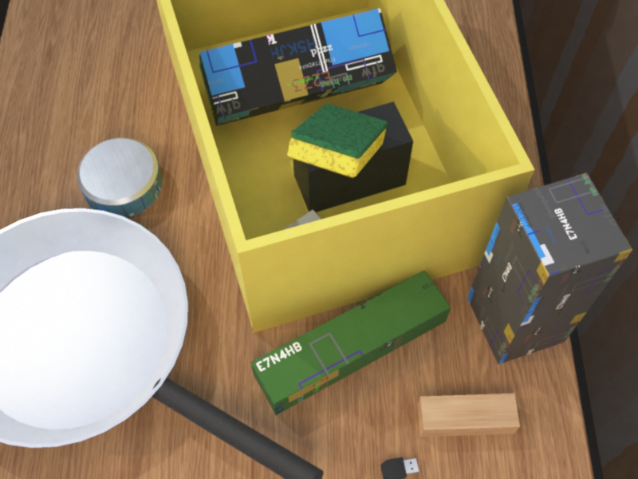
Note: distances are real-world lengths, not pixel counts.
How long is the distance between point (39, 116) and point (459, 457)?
593 mm

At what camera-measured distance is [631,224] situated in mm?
1280

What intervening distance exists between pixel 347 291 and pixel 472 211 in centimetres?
14.7

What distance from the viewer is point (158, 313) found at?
79.3cm

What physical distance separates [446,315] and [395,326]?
0.06 m

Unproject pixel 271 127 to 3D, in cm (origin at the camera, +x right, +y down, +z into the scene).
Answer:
(-5.4, -12.7, 90.3)

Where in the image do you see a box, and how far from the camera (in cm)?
(349, 342), 74.4 cm

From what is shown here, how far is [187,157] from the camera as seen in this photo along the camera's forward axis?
887mm

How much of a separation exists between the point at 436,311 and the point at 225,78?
12.82 inches

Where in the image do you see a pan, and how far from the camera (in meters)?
(100, 336), 0.782 meters

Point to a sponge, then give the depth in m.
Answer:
(337,140), 0.711 m

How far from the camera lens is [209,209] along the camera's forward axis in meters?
0.85

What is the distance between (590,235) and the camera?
61.5 cm

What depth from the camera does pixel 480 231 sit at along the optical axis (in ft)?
2.46

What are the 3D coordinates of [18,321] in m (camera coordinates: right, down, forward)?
(-0.297, 0.081, 0.790)

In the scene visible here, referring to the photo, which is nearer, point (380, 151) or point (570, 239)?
point (570, 239)

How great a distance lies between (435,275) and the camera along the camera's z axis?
0.81m

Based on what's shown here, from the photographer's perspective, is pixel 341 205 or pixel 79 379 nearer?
pixel 79 379

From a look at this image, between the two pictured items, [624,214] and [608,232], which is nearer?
[608,232]

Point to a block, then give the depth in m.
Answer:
(468, 415), 0.723 m

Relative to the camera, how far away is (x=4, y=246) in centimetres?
79.7
